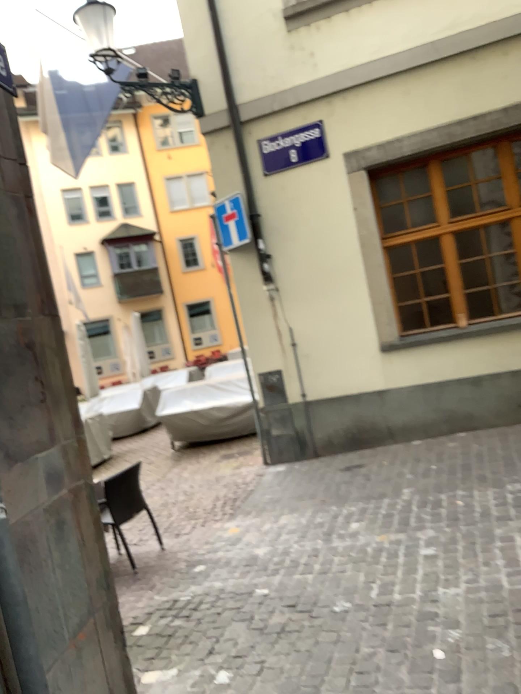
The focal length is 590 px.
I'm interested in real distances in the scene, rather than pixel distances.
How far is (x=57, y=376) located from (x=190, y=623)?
73.2 inches

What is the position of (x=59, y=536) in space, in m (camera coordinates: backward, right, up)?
(-2.26, -0.78, -0.74)

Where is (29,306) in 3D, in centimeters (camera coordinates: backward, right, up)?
(-235, -93, 16)

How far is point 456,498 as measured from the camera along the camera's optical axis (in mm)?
4441

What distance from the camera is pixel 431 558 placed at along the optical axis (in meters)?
3.54

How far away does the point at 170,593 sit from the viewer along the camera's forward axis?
399cm

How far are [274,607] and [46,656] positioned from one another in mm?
1644

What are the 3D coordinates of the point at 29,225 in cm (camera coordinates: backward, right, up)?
(-243, -96, 50)

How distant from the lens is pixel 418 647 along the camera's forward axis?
2.66m

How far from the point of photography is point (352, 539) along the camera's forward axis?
4141mm

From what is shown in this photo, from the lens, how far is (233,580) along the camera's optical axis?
12.9ft

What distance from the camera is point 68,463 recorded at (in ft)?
7.86

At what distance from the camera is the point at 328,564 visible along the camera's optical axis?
12.5 feet

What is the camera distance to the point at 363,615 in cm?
305
